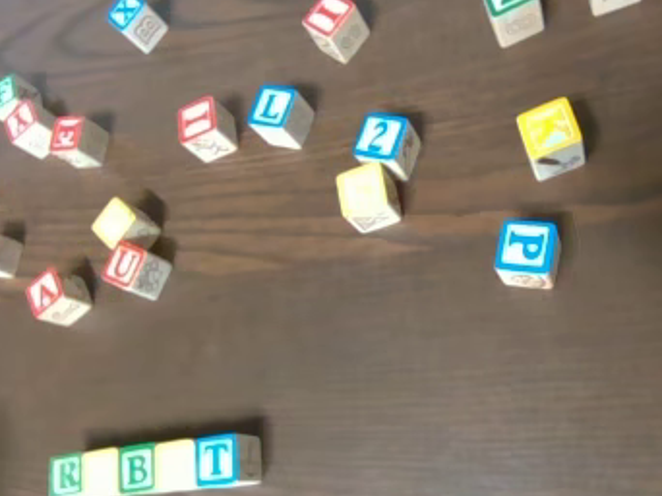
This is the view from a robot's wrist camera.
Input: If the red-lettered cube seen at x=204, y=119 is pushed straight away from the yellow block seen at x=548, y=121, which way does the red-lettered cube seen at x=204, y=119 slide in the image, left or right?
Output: left
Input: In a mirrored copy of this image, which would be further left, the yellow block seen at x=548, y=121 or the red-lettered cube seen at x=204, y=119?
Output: the yellow block
